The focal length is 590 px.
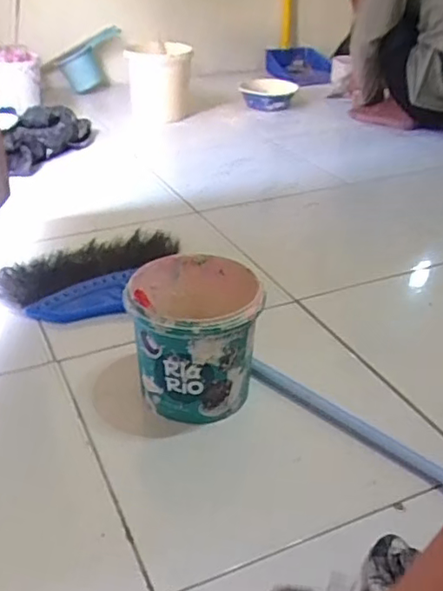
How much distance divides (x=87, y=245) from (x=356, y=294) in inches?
18.23

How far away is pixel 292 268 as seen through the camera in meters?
1.381

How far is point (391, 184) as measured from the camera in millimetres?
1369

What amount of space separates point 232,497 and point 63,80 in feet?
5.397

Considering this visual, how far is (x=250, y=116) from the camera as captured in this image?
1780mm

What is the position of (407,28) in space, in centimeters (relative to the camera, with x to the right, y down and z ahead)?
(45.5, -65.2, 151.5)

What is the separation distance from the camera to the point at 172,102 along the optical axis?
184.9cm

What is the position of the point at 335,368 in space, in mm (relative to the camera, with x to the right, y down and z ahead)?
(170, 110, 886)

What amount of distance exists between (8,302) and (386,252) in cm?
90.1

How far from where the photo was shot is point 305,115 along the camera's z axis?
1825 millimetres

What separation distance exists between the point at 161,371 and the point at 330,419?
0.209 m

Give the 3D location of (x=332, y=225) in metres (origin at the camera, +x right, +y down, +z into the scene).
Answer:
(0.247, -0.155, 1.350)

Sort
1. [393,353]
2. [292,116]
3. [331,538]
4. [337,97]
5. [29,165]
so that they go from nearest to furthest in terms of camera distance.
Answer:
[331,538] → [393,353] → [29,165] → [292,116] → [337,97]

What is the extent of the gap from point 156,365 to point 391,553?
0.313 metres

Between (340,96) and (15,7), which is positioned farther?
(340,96)

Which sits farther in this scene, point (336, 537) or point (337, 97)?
point (337, 97)

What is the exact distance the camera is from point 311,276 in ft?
4.614

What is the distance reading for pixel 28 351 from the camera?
0.846m

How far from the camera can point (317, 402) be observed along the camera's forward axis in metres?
0.710

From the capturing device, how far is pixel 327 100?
1962mm

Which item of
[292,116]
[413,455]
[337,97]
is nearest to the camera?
[413,455]

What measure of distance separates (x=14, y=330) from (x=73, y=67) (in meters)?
1.295
